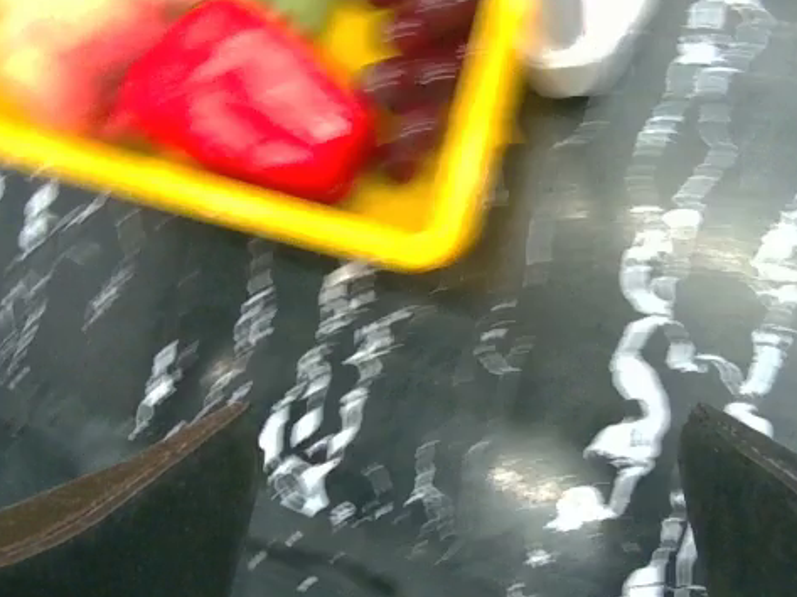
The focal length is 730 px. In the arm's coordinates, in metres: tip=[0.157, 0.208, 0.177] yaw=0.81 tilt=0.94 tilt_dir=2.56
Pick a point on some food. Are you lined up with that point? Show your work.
Food: at (230, 95)
Spot straight below the gripper: (546, 384)
Error right in the image ≈ -0.110 m
Error up in the image ≈ 0.112 m
Image right, in the arm's axes = (cos(yaw), sin(yaw)) = (cos(0.81), sin(0.81)) = (0.689, 0.724)
Image up, in the arm's axes = (-sin(yaw), cos(yaw)) = (-0.724, 0.689)
Move = error right × image right + error up × image up = -0.110 × (0.689, 0.724) + 0.112 × (-0.724, 0.689) = (-0.157, -0.002) m
Goal = tip + move = (0.157, 0.208) + (-0.157, -0.002) = (0.000, 0.206) m
Length of the move = √((-0.157)² + (-0.002)²) = 0.157 m
Lined up (within 0.02 m)? 0.157 ≥ 0.02, so no
